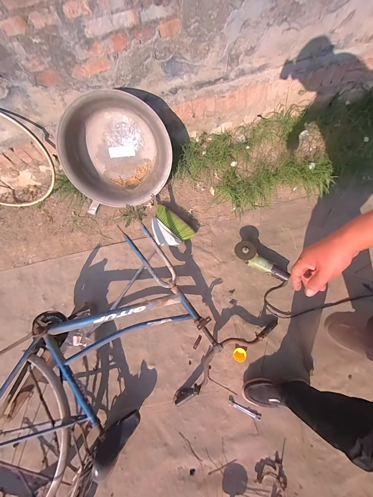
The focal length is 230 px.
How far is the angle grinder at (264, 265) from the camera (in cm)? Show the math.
Edge pixels: (236, 244), (285, 281)
Physical span across the view: about 30.4 cm
Apparent span = sqrt((285 - 236)^2 + (281 - 244)^2) = 61 px
Distance from the camera = focal length * physical span / apparent span = 230 * 30.4 / 61 = 114.6 cm
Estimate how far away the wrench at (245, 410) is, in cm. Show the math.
Edge pixels: (229, 400), (261, 419)
Physical span across the view: about 15.1 cm
Apparent span = sqrt((261 - 229)^2 + (419 - 400)^2) = 37 px
Distance from the camera = focal length * physical span / apparent span = 230 * 15.1 / 37 = 93.9 cm
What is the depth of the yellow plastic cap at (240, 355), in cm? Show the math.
Edge pixels: (239, 347), (239, 362)
Physical span across the view: about 7.1 cm
Apparent span = 362 - 347 = 15 px
Distance from the camera = focal length * physical span / apparent span = 230 * 7.1 / 15 = 108.9 cm
